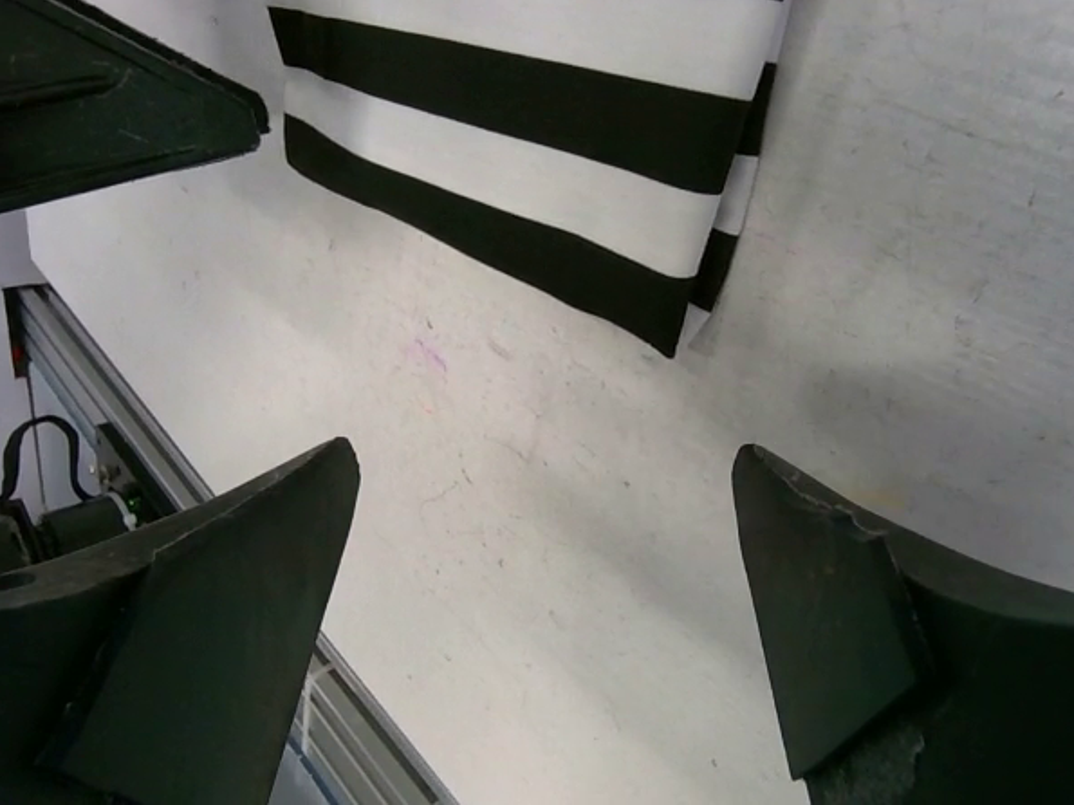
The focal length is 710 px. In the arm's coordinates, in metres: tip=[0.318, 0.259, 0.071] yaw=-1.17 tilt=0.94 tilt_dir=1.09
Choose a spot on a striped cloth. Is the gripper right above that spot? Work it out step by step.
Striped cloth: pixel (549, 101)
Where the gripper would land: (686, 412)
Offset right in the picture ≈ -0.041 m
Offset up in the picture ≈ 0.082 m
Picture right, in the arm's axes = (cos(yaw), sin(yaw)) = (cos(-1.17), sin(-1.17)) = (0.390, -0.921)
Picture up, in the arm's axes = (-sin(yaw), cos(yaw)) = (0.921, 0.390)
Move = offset right × picture right + offset up × picture up = -0.041 × (0.390, -0.921) + 0.082 × (0.921, 0.390) = (0.060, 0.070) m
New position = tip + move = (0.318, 0.259) + (0.060, 0.070) = (0.378, 0.329) m
Length of the move = √(0.060² + 0.070²) = 0.092 m
Lined up (within 0.02 m)? 0.092 ≥ 0.02, so no
